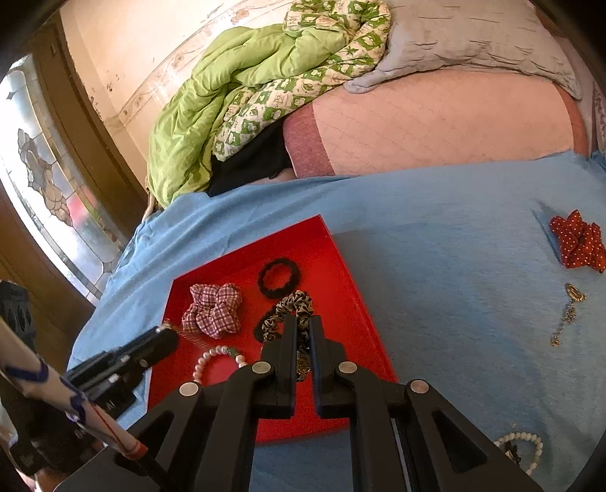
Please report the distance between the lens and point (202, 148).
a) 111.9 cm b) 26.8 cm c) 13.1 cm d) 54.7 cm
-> d) 54.7 cm
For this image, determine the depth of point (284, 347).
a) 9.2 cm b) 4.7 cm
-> a) 9.2 cm
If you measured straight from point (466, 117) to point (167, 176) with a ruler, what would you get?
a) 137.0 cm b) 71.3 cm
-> b) 71.3 cm
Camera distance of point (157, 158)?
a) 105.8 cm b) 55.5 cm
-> b) 55.5 cm
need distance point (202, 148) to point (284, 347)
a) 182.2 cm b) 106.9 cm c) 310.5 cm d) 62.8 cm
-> d) 62.8 cm
